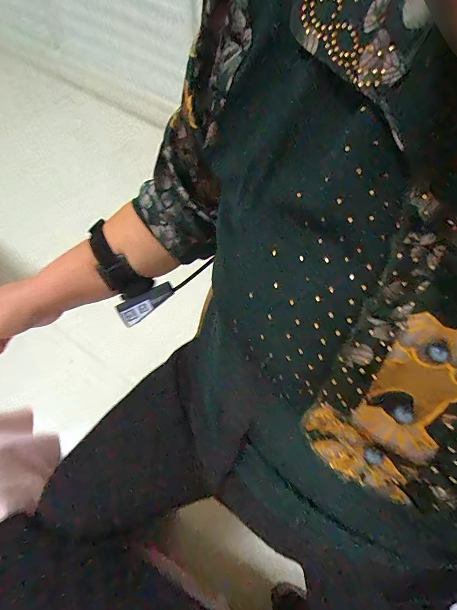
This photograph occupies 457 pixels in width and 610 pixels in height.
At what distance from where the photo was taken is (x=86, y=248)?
371 mm

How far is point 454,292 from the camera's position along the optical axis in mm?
136

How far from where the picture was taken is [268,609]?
40.1 cm

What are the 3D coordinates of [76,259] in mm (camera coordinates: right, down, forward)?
(-168, -50, 369)

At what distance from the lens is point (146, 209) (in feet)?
1.13

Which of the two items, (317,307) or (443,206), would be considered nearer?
(443,206)

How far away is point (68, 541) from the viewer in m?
0.43

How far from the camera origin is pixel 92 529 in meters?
0.44

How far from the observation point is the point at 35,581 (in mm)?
410

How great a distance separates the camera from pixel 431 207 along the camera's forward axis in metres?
0.13

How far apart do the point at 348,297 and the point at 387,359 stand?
3.4 cm

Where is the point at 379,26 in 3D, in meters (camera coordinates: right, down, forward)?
(0.054, -0.100, 0.121)

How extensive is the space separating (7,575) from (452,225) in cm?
56.5

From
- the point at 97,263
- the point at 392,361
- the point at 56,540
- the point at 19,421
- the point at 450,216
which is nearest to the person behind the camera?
the point at 450,216

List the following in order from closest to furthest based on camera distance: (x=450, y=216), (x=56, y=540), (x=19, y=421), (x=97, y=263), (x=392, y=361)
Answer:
(x=450, y=216)
(x=392, y=361)
(x=97, y=263)
(x=56, y=540)
(x=19, y=421)

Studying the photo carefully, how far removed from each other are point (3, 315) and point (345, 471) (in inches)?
13.84

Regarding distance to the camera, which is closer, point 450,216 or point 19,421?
point 450,216

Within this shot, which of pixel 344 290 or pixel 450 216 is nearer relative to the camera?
pixel 450 216

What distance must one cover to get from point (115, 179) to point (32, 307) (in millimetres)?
597

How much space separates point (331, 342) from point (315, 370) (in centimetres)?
1.7

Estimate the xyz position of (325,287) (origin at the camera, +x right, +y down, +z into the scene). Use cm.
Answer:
(4.7, -0.9, 16.2)

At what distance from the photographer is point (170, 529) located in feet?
1.51

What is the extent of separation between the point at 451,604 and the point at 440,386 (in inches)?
10.49
